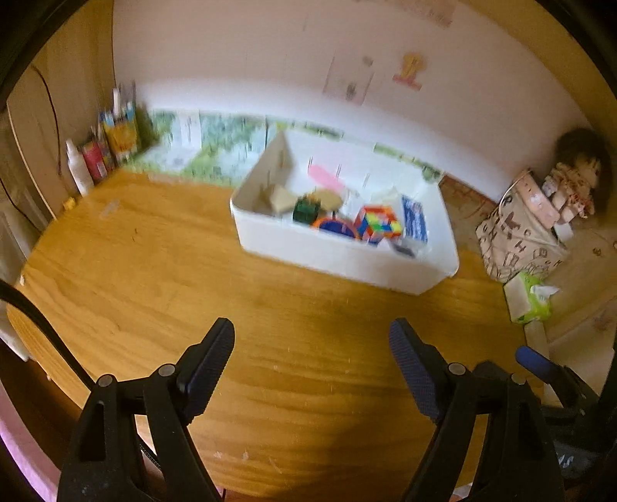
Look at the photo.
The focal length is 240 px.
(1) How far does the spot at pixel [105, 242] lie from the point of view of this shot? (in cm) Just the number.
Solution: 29.1
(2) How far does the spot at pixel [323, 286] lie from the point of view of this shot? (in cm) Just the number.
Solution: 32.5
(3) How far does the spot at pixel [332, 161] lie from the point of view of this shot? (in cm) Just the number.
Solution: 43.4
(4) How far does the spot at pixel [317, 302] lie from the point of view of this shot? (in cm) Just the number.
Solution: 31.0
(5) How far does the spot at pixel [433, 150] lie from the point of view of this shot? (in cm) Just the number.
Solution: 37.0
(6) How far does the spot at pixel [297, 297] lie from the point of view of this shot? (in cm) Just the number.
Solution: 30.8
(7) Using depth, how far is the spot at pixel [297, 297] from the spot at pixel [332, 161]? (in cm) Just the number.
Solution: 27.8
